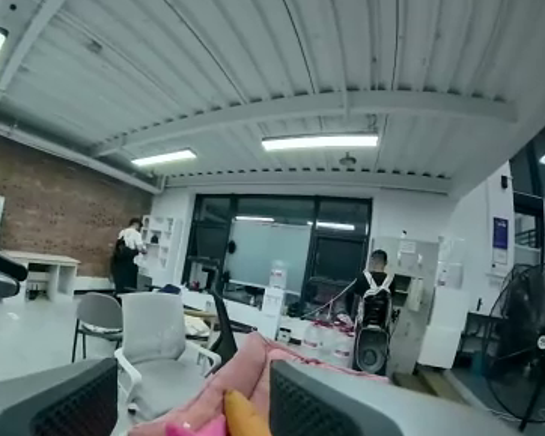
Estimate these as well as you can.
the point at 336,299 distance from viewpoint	12 ft
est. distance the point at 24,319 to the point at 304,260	14 ft
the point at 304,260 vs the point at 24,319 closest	the point at 24,319
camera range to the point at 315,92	7 ft
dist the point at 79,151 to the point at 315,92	12 ft
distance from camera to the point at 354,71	6 ft
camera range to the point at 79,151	9 ft
